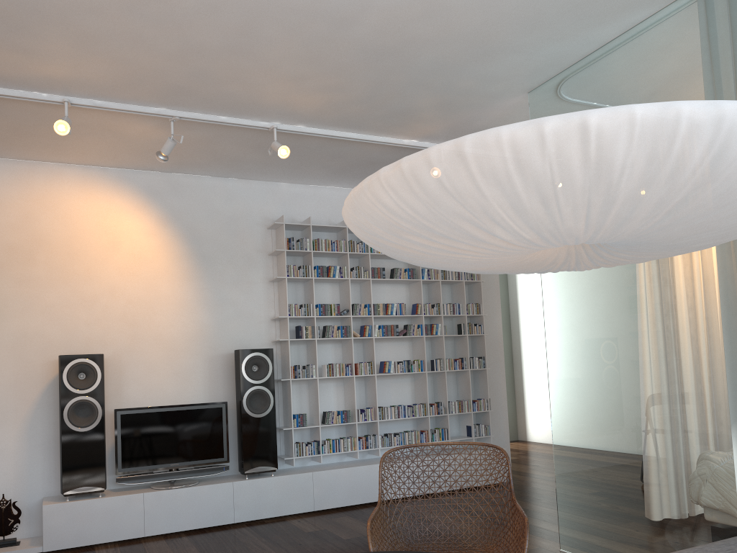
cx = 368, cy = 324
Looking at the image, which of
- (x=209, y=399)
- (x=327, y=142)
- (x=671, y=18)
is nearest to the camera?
(x=671, y=18)

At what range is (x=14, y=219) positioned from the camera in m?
4.64

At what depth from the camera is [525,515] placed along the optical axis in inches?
110

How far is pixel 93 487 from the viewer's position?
4.42 meters

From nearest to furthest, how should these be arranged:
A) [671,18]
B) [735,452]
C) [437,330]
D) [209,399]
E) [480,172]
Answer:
[480,172] < [735,452] < [671,18] < [209,399] < [437,330]

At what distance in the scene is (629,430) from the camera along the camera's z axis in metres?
3.29

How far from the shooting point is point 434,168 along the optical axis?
59.7 inches

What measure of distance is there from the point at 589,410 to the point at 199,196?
348cm

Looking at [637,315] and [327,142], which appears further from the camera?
[327,142]

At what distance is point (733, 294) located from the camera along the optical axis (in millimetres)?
2774

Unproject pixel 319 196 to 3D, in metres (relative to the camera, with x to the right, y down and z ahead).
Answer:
(-0.44, -1.14, 5.71)

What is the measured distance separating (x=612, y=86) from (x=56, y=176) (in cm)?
391

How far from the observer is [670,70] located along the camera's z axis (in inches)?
120

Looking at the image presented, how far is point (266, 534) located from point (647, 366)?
2788mm

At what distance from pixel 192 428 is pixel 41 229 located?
1849 millimetres

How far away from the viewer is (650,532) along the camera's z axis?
10.4 feet

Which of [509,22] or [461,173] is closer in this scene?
[461,173]

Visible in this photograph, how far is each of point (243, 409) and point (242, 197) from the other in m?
1.80

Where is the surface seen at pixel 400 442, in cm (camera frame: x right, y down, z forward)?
(28, 104, 562)

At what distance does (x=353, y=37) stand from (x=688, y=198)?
2201 mm

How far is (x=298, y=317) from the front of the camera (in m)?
5.34

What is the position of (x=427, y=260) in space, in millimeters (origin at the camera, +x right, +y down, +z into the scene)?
(194, -210, 2082)

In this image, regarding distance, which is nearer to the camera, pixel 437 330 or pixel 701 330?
pixel 701 330
